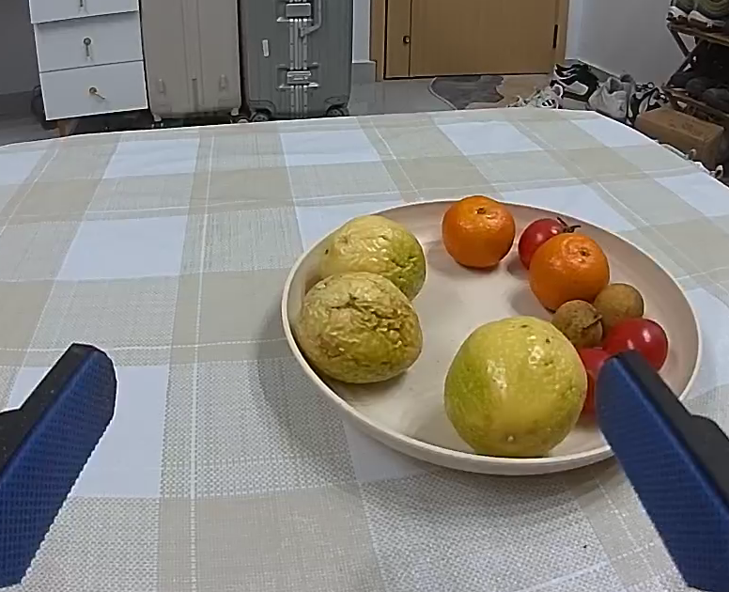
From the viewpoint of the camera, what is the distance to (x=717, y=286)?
1.238 feet

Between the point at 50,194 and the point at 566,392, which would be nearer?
the point at 566,392

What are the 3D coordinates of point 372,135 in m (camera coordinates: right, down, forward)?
(0.009, -0.175, 0.616)

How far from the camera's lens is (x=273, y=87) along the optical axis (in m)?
1.989

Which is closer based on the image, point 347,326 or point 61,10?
point 347,326

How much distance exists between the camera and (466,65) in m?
2.769

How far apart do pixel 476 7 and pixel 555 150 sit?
2.409 m

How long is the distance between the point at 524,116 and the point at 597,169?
167mm

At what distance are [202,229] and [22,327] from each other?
167 millimetres

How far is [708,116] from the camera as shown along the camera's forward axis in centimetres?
179.8

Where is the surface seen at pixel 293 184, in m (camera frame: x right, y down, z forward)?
(-0.064, -0.100, 0.513)

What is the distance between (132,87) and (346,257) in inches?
77.87

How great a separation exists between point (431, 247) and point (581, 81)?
257.6 cm

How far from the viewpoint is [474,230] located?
1.248 ft

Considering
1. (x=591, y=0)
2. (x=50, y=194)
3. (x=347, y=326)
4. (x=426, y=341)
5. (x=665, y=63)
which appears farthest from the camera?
(x=591, y=0)

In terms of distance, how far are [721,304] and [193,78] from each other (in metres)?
1.996

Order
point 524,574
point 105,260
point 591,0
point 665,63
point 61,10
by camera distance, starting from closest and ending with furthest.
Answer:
point 524,574 < point 105,260 < point 61,10 < point 665,63 < point 591,0

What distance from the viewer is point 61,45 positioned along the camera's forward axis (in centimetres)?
179.5

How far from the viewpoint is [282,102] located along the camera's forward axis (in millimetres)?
2025

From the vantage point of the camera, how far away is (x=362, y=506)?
248 mm

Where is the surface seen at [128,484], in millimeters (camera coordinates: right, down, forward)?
(-109, 93, 248)

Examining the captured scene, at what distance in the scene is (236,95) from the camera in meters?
2.018
